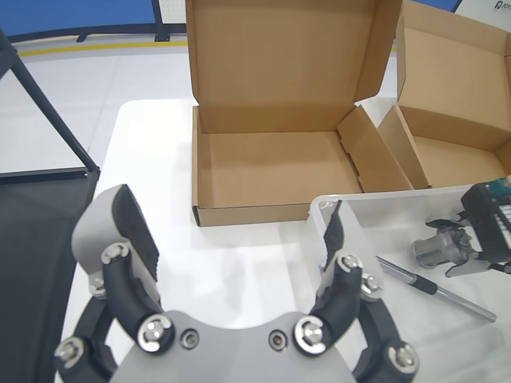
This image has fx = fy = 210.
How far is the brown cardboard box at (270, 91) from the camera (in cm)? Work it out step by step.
Actual size ≈ 32.2 cm
Edge pixels: (193, 91), (377, 91)
Size in the image = 377 - 193 = 184 px
Depth = focal length · actual size / size in the image = 210 · 32.2 / 184 = 36.8 cm
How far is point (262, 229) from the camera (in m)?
0.337
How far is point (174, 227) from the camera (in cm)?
33.1
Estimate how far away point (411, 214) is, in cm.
32.8
